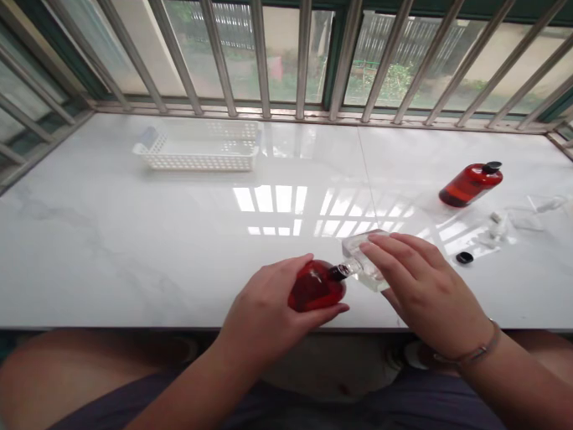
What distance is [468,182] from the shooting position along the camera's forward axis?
0.500m

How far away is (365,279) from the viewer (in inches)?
13.20

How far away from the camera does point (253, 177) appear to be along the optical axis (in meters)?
0.623

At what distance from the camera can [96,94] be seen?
0.751 m

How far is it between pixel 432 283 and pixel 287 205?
1.074 m

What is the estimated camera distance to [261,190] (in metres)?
1.185

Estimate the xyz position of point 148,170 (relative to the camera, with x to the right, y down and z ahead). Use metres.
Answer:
(-0.321, -0.140, 0.629)

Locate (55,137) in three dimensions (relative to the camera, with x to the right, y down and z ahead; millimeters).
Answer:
(-571, -260, 674)

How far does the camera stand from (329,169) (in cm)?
63.0

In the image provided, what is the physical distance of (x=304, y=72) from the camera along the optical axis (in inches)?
22.73

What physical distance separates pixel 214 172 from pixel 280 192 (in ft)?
1.918

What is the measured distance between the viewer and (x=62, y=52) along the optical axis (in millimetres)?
623

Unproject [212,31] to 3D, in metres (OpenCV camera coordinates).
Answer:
(-0.158, -0.514, 0.503)

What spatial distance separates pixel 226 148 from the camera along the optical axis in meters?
0.722
